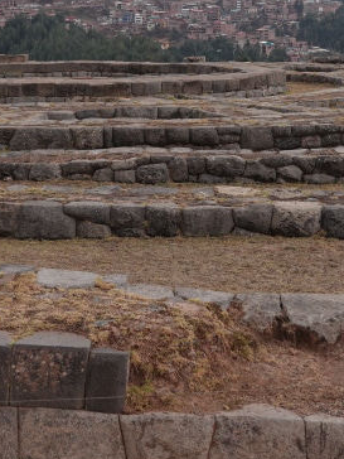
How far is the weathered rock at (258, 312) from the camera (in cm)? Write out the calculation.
Endpoints: (233, 304), (280, 304)
True span ≈ 34.5 cm
Span in the image = 280 − 233 = 47 px
Focal length ≈ 830 px
Depth = focal length × true span ÷ span in the image = 830 × 34.5 ÷ 47 = 609.3 cm
